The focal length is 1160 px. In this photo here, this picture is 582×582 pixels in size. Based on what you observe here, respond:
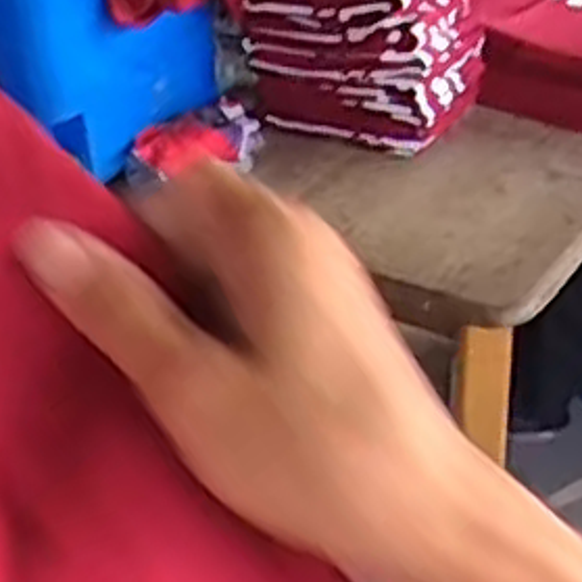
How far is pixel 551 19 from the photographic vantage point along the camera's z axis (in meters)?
1.579

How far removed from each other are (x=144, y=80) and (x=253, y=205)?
1.172m

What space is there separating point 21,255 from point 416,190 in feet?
3.536

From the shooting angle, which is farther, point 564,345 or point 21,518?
point 564,345

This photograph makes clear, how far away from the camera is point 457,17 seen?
1.384m

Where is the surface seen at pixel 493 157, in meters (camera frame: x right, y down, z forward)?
(0.245, -0.161, 1.417)

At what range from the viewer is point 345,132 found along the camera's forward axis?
4.787 ft

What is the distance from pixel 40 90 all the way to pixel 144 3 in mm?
150

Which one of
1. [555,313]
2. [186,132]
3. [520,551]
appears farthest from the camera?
[555,313]

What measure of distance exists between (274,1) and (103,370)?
3.820 feet

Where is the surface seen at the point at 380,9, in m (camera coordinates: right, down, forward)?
(0.100, -0.313, 1.304)

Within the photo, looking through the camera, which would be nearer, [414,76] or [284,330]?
[284,330]

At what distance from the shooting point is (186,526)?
27.1 centimetres

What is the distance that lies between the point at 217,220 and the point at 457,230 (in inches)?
38.99

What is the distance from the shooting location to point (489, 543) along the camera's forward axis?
0.263m

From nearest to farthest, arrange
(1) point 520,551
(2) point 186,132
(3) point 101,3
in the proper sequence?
(1) point 520,551, (3) point 101,3, (2) point 186,132

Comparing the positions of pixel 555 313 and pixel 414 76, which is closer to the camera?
pixel 414 76

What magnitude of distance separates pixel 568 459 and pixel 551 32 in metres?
0.801

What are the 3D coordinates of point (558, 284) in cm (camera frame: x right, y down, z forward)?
(27.3, -0.6, 119.4)

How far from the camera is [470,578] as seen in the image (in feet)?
0.861

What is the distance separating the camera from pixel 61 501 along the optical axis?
27.0cm

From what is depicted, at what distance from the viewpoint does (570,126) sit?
1.453 m

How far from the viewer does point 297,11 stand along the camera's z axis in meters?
1.383
